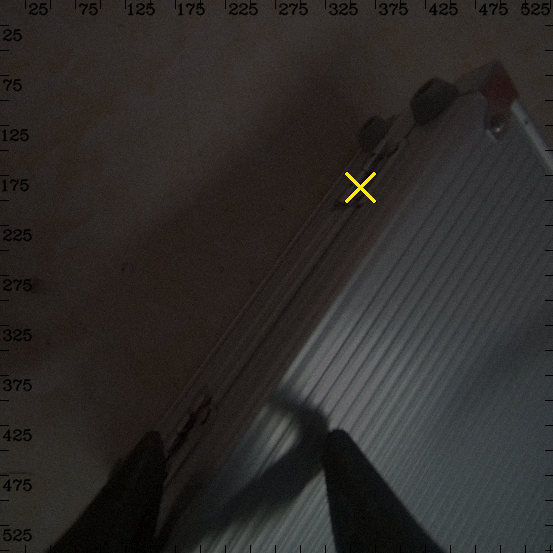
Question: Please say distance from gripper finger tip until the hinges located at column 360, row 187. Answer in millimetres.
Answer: 94 mm.

